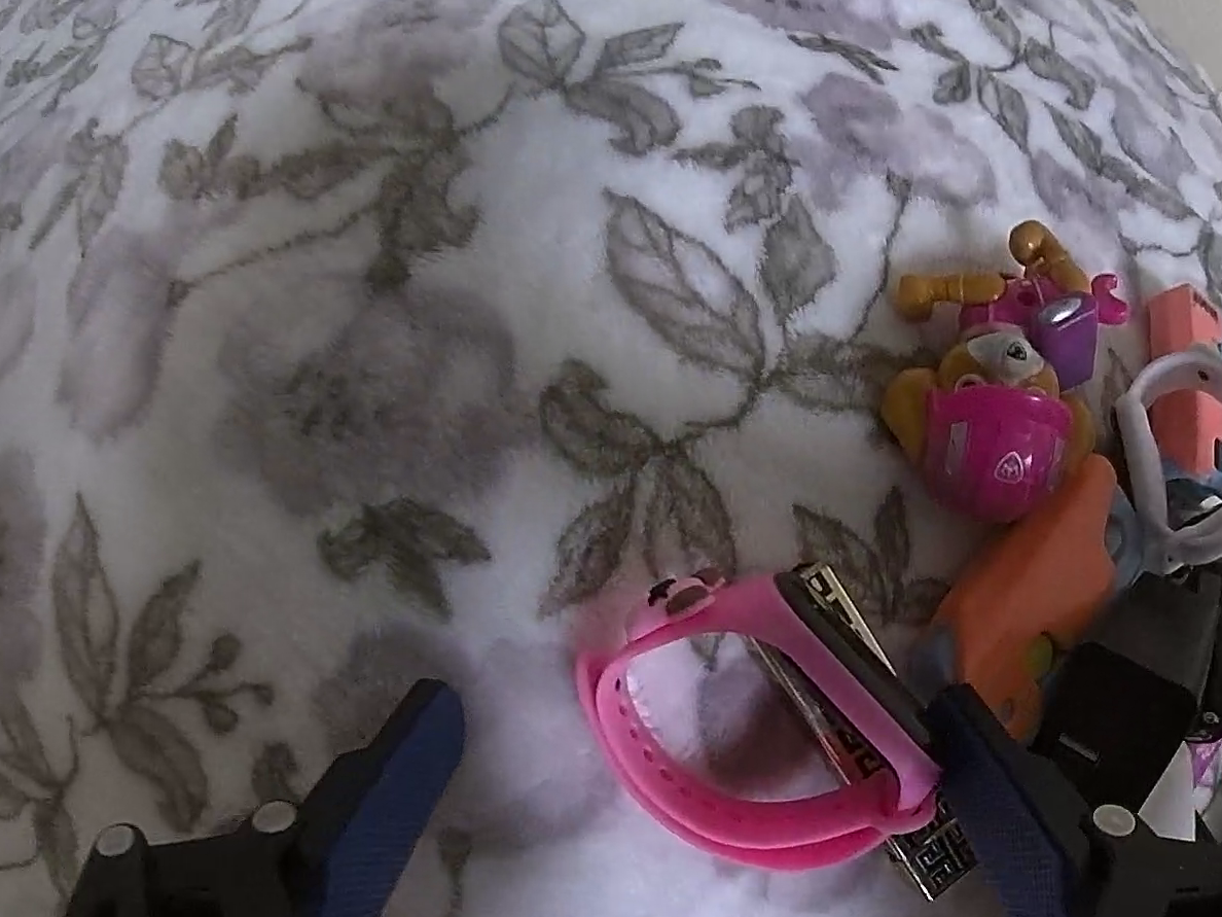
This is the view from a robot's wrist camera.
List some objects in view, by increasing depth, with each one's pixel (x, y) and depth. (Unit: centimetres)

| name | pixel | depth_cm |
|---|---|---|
| pink wristband | [847, 822] | 10.0 |
| pink dog figurine | [992, 430] | 11.1 |
| orange toy | [1033, 592] | 12.0 |

